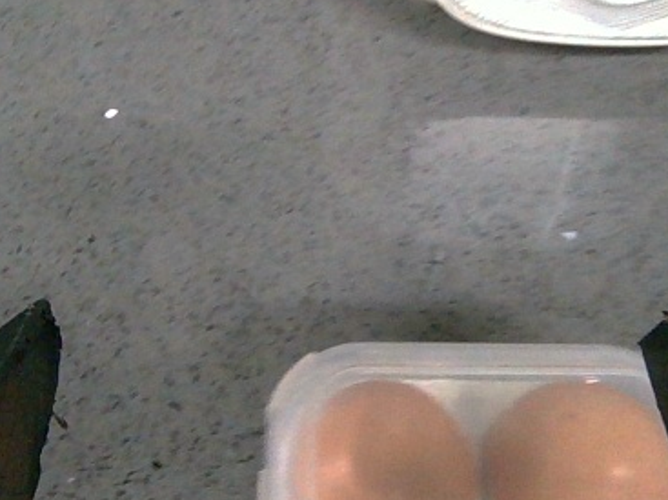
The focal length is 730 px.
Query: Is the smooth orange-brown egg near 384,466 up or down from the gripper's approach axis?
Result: down
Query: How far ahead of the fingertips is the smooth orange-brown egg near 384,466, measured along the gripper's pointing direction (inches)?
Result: 0.7
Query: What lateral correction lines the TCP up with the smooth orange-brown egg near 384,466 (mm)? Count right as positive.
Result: 11
